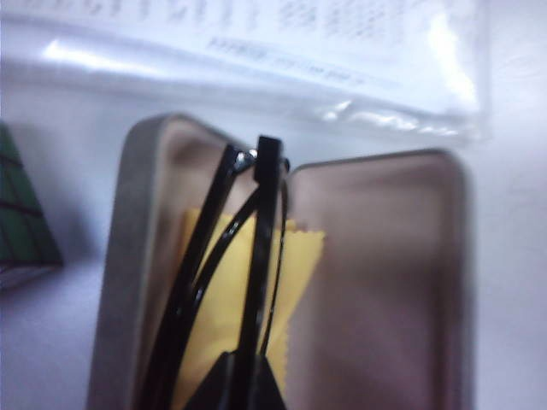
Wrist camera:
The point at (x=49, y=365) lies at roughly 14 cm from the camera.
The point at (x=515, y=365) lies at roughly 17 cm from the camera.
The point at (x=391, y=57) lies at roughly 17 cm from the camera.
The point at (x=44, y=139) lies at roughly 14 cm from the camera.
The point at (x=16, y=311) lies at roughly 14 cm from the camera.
